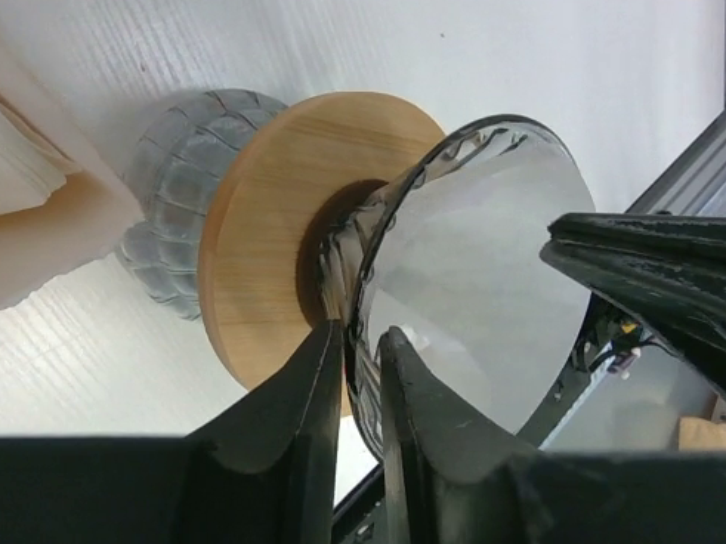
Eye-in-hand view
Next: depth of pixel (262, 96) minus depth of the round wooden collar @ (262, 225). (Unit: mm) Leave out the unit. Answer: 103
distance from camera to the dripper @ (466, 247) in mm? Leave out the unit. Answer: 161
How far away from the viewer does pixel (275, 317) sit in mm? Leave out the unit. Answer: 188
please estimate depth for pixel (599, 111)
(Unit: mm) Leave out the unit. Answer: 483
How far does the camera sit from pixel (19, 213) in mm? Leave out the unit. Answer: 139
Where along the depth axis is pixel (129, 275), counting from the camera in mm? Leave out the unit. Answer: 262
Give the depth of pixel (127, 268) relative to the camera. (Unit: mm) Leave out the unit. Answer: 260
Work out how far the dripper @ (466, 247) is from the round wooden collar @ (262, 225). (Unit: mm) Leave out the unit. Answer: 62
